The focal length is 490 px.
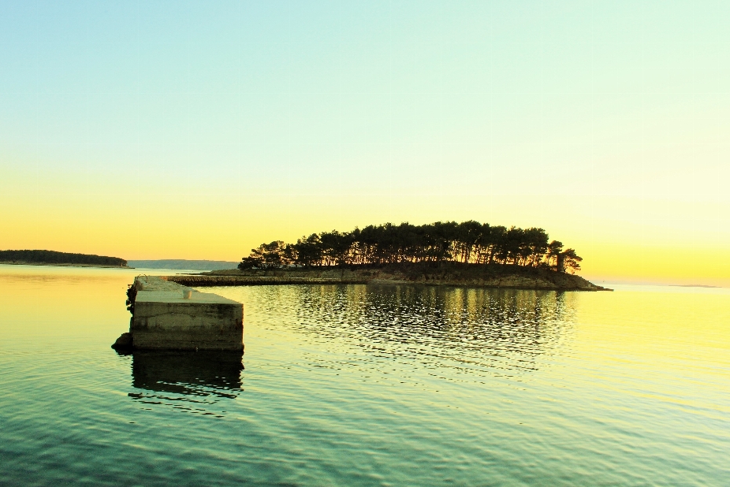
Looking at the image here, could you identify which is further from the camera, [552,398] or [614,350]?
[614,350]

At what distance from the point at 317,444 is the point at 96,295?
71.0m

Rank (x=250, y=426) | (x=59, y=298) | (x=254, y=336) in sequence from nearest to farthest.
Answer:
(x=250, y=426) → (x=254, y=336) → (x=59, y=298)

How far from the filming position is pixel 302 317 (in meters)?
48.2

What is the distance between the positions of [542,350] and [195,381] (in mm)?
23990

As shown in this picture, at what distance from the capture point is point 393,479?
36.8 feet

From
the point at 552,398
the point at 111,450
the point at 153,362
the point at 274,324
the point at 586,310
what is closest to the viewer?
the point at 111,450

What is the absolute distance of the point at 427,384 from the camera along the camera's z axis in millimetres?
21440

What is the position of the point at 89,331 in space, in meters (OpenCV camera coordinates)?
(-19.78, 6.33, 34.93)

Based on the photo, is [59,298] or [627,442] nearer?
[627,442]

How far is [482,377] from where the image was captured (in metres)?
23.7

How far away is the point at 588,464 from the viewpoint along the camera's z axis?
42.5 feet

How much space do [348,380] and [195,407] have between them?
23.4ft

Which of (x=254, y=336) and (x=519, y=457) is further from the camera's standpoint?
(x=254, y=336)

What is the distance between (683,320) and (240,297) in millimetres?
64903

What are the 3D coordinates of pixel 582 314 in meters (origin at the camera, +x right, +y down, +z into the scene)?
(31.44, 10.32, 70.16)

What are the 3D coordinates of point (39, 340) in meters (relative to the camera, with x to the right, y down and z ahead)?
(-19.54, 5.85, 29.16)

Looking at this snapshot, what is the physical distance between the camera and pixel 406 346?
107 ft

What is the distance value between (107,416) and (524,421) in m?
13.5

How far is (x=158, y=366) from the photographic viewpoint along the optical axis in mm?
23301

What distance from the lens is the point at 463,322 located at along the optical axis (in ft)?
161

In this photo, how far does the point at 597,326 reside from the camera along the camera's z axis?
176 ft

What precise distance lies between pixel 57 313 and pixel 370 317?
97.7 feet
